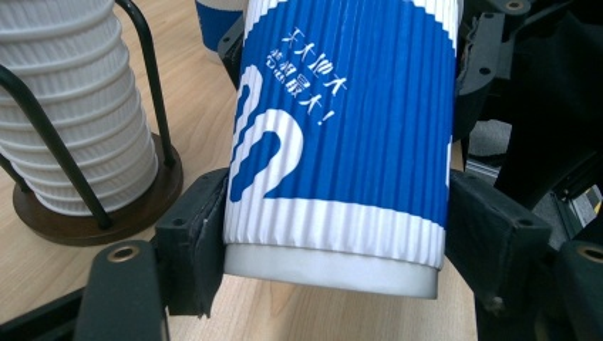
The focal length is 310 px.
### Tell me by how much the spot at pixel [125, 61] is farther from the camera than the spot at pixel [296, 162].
0.102 meters.

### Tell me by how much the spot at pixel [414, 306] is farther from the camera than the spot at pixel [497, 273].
0.134 meters.

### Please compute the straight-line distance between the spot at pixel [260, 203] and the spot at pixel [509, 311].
0.061 meters.

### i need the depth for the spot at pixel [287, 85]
0.068 meters.

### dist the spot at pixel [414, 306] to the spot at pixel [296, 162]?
0.183 meters.

